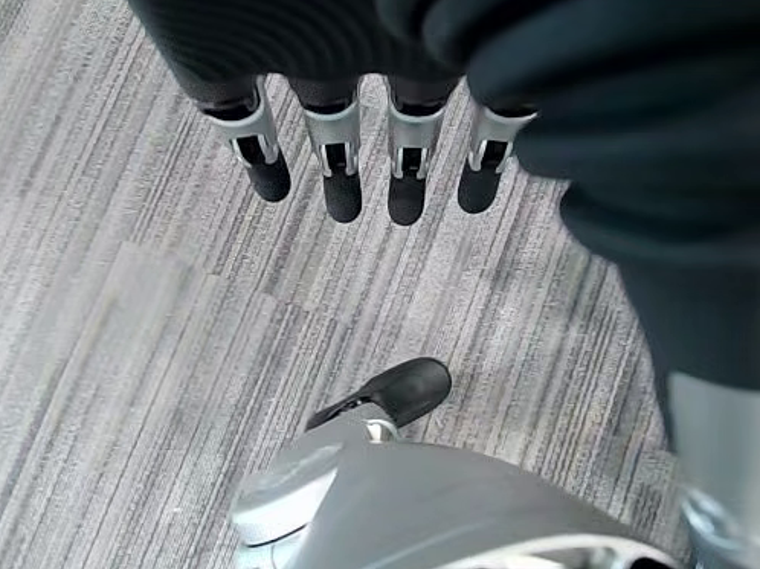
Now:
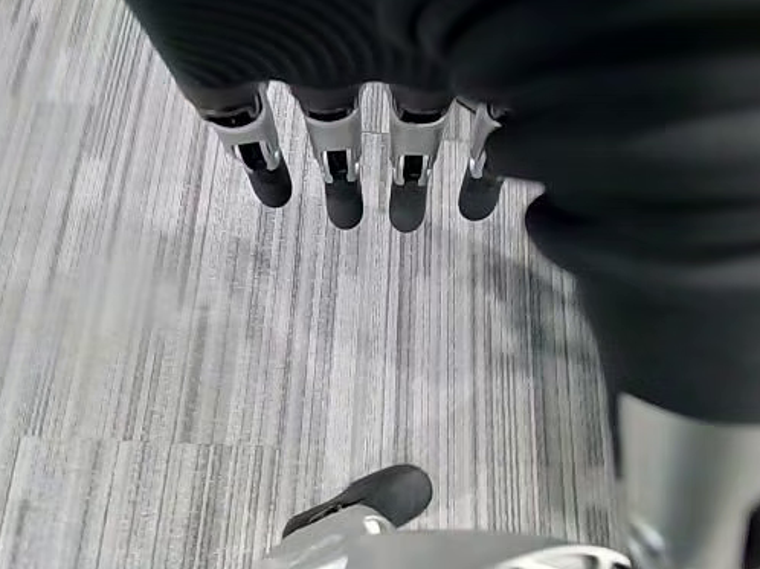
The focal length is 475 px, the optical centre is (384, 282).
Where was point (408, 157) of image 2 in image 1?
on the gripper
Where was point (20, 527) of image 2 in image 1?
[97, 323]
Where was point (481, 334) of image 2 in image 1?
[586, 280]
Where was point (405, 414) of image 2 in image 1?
[481, 335]
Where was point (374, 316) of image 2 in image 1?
[478, 229]
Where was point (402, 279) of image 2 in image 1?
[518, 199]
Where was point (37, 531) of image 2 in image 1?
[110, 332]
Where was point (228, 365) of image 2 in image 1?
[319, 234]
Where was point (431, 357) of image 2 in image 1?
[524, 288]
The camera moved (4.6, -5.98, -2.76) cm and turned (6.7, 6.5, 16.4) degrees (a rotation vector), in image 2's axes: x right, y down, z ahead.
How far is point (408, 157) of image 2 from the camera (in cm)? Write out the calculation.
Match in image 1: it moves with the camera, so can't triangulate
Estimated depth ≈ 15.1 cm
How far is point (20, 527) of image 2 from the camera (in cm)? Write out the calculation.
Match in image 1: (97, 323)
Lens distortion: small
Corrected for the turn = (97, 323) rotated by (-6.7, -6.5, -16.4) degrees = (44, 482)
Parallax in y = 482 − 527 = -45 px
Pixels from centre = 482 − 282 = 200 px
Depth = (focal length × move down − pixels from centre × move ahead) / parallax = (475 × (-5.98) − 200 × (-2.76)) / (-45) = (-2840.5 − (-552)) / (-45) = -2288.5 / (-45) = 50.9 cm
